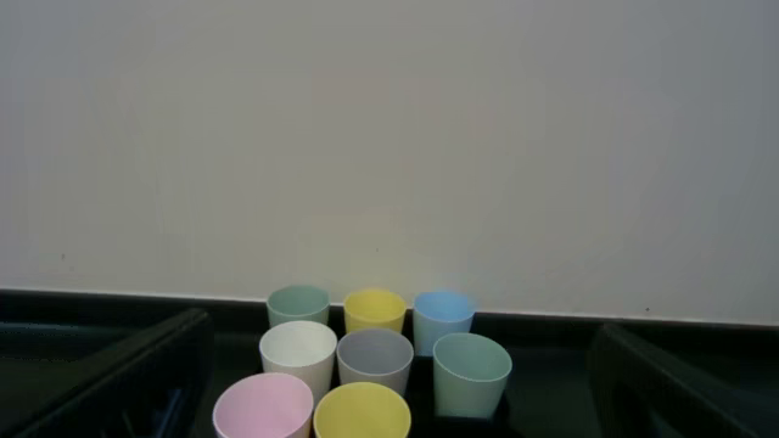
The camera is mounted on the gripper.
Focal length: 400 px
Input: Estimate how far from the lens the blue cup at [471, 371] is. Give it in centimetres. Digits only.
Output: 41.3
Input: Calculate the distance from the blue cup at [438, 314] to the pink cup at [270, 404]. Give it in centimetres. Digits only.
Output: 24.2
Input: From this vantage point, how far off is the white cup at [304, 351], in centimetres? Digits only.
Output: 41.2
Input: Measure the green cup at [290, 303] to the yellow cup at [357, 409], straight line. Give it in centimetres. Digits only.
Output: 19.6
